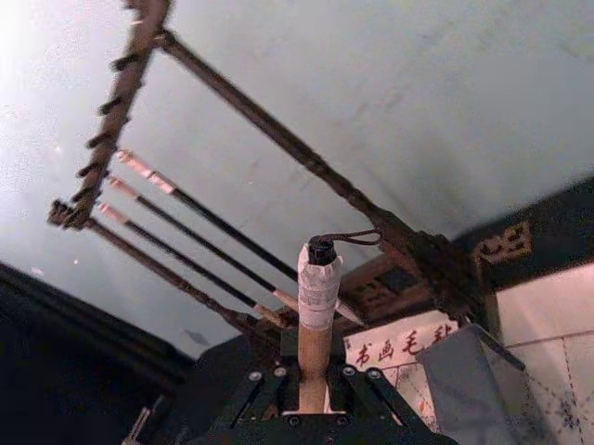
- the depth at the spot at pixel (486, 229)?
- Close to 37.7 centimeters.
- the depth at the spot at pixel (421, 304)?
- Close to 38.4 centimeters.
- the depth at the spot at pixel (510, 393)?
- Close to 25.3 centimeters.
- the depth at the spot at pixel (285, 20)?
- Close to 29.9 centimeters.
